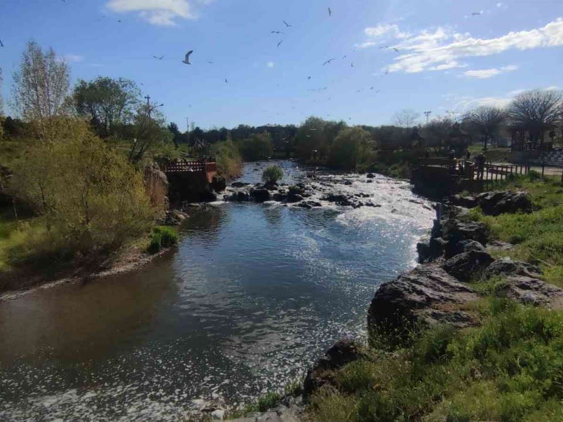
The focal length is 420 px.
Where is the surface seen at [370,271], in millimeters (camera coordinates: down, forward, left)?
(2596, 17748, -3837)

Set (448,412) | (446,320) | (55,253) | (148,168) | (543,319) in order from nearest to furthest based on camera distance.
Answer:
(448,412)
(543,319)
(446,320)
(55,253)
(148,168)

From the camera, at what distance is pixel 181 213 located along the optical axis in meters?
32.6

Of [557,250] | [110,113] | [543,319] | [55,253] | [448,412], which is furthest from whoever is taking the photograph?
[110,113]

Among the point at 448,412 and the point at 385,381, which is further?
the point at 385,381

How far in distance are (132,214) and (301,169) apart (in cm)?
4996

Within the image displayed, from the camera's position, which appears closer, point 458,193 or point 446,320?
point 446,320

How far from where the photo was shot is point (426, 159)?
41.8 m

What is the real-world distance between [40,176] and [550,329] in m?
21.6

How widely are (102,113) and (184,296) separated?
3403cm

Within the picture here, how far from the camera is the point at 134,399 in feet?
32.6

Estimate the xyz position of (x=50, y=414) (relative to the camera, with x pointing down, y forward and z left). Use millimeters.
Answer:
(4498, 9562, 5075)

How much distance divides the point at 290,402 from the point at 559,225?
11.9 meters

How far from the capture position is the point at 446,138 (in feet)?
213

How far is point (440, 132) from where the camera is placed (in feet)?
255

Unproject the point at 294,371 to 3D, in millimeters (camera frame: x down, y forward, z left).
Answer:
(4036, 10553, -328)

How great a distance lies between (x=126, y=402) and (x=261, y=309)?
549 cm

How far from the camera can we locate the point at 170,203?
126 feet

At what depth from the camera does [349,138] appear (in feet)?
229

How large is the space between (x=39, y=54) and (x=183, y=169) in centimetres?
1452

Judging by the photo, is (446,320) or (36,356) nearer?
(446,320)

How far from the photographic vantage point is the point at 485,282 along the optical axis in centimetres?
1070

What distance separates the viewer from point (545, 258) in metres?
11.9
